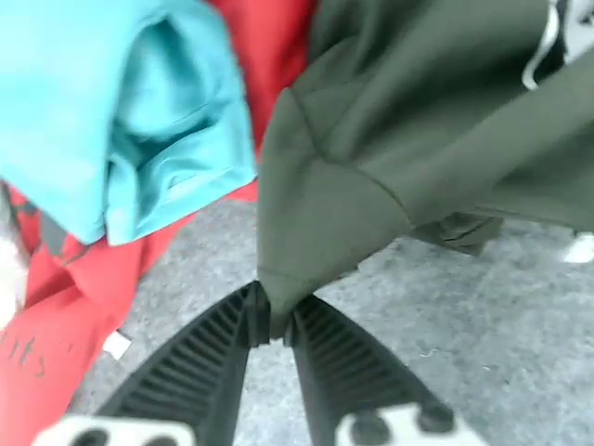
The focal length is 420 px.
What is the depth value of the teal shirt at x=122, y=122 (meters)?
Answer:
0.175 meters
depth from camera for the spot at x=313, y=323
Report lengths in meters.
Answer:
0.113 meters
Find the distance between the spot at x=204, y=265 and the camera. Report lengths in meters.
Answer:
0.237 meters
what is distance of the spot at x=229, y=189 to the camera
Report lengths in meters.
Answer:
0.195 meters
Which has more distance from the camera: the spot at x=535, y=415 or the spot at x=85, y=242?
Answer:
The spot at x=535, y=415
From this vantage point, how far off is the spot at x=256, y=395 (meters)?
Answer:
0.249 meters
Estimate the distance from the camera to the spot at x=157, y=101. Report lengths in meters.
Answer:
0.174 meters
